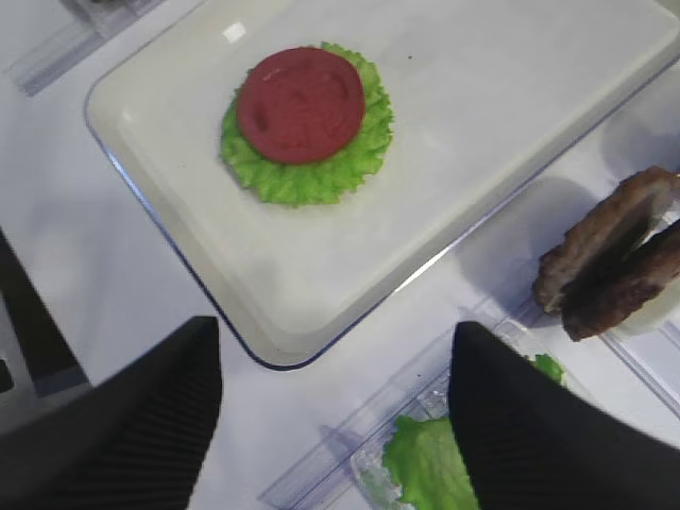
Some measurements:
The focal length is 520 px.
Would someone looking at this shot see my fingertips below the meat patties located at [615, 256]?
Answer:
Yes
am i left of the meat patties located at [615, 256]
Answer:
Yes
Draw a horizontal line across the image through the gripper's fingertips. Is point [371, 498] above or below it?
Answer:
Below
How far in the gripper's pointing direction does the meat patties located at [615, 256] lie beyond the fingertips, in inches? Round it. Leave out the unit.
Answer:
5
